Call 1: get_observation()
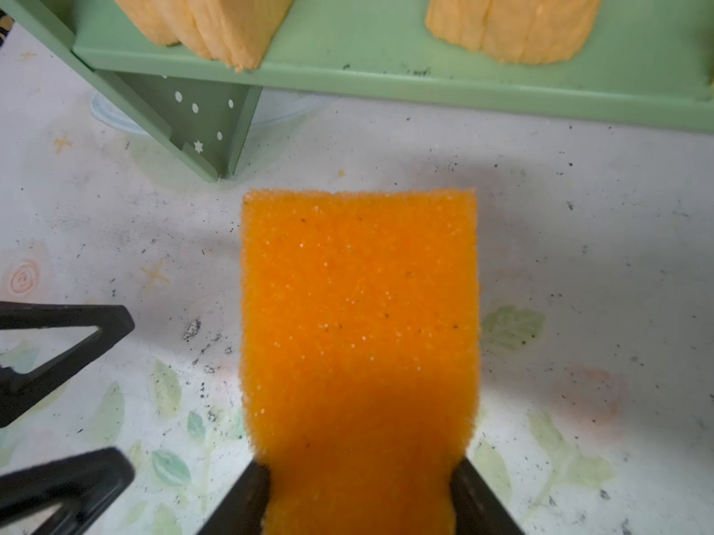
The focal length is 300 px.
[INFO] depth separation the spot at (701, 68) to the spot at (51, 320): 2 inches
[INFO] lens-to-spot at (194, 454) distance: 8 inches
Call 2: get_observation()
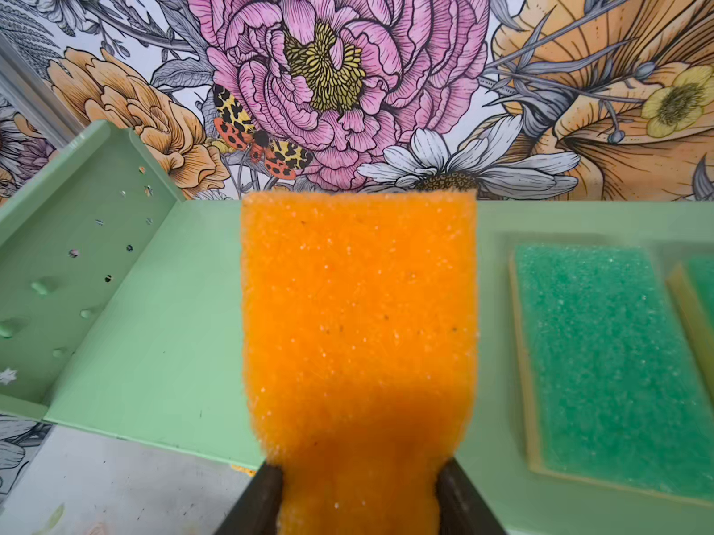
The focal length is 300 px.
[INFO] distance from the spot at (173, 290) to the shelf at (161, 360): 2 inches
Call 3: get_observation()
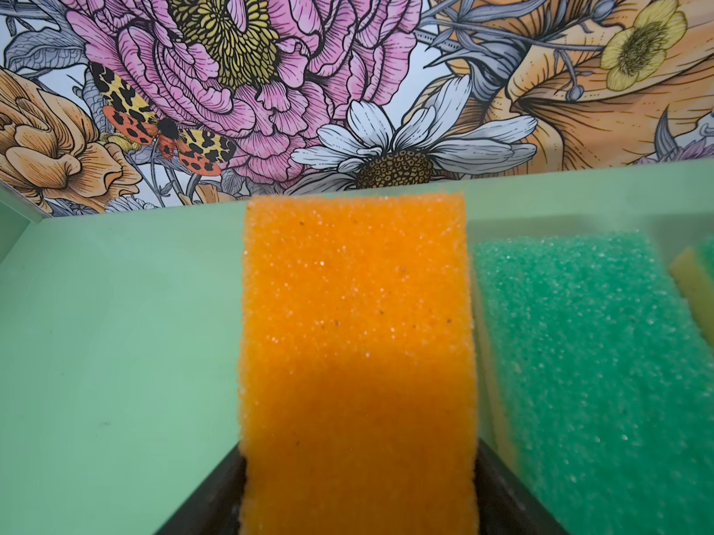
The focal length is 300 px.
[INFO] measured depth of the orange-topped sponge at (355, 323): 3 inches
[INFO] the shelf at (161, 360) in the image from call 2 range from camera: 8 inches
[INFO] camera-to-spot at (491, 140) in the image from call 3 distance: 14 inches
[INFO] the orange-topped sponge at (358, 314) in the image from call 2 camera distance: 3 inches
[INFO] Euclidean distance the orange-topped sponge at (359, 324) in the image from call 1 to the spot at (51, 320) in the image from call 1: 7 inches
